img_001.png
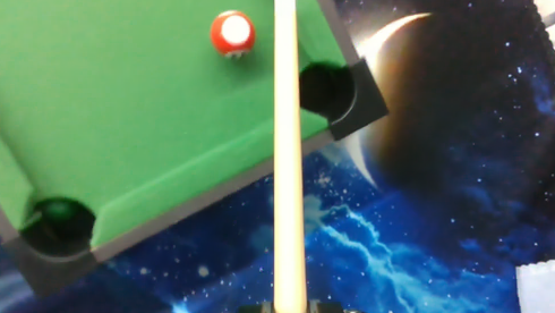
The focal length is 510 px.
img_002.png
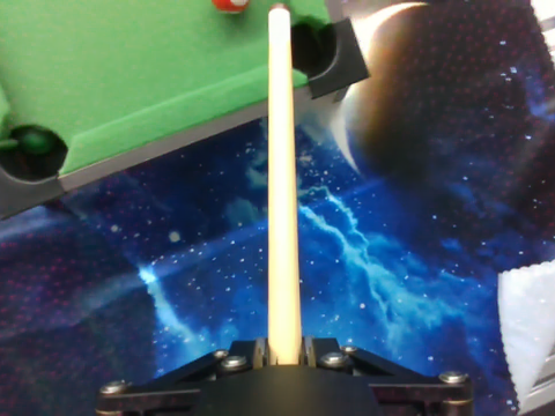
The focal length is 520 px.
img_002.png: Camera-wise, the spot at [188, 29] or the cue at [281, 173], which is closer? The cue at [281, 173].
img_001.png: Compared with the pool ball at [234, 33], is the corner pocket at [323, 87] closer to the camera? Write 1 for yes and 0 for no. 0
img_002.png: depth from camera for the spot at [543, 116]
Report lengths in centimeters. About 40.7 cm.
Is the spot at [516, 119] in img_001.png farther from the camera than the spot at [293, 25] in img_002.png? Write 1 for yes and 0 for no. 1
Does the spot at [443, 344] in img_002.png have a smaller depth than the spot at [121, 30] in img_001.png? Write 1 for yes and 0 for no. 0
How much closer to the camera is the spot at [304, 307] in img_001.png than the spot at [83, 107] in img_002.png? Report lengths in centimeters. 15.3 cm.
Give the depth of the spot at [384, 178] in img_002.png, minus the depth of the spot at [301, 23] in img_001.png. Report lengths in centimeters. 10.0 cm.
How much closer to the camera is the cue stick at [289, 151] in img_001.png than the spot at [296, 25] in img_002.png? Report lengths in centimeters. 13.9 cm.
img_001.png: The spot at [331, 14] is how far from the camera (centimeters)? About 29.7 cm.
